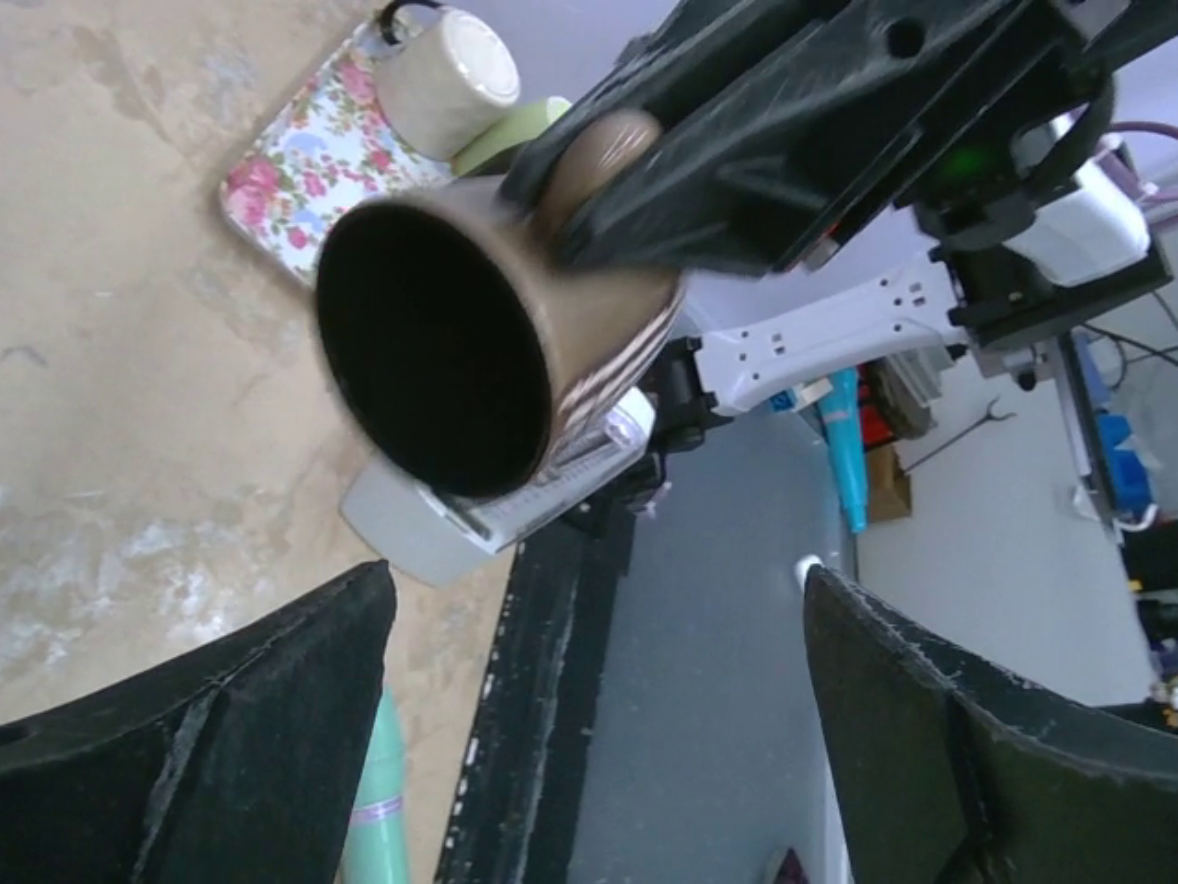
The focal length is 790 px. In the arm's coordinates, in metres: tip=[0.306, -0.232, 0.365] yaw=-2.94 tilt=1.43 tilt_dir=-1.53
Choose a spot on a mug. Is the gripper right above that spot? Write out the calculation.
Mug: at (473, 341)
Spot straight below the gripper: (20, 754)
Offset right in the picture ≈ -0.012 m (as if seen from straight overhead; perspective puts the point's pixel right of the landing spot)
Offset up in the picture ≈ 0.064 m
Picture right, in the arm's axes = (cos(yaw), sin(yaw)) = (cos(-2.94), sin(-2.94)) = (-0.980, -0.200)
Picture up, in the arm's axes = (-sin(yaw), cos(yaw)) = (0.200, -0.980)
Move = offset right × picture right + offset up × picture up = -0.012 × (-0.980, -0.200) + 0.064 × (0.200, -0.980) = (0.025, -0.060) m
New position = tip + move = (0.306, -0.232) + (0.025, -0.060) = (0.331, -0.292) m
Distance to move = √(0.025² + (-0.060)²) = 0.065 m
Lined up (within 0.02 m)? 0.065 ≥ 0.02, so no
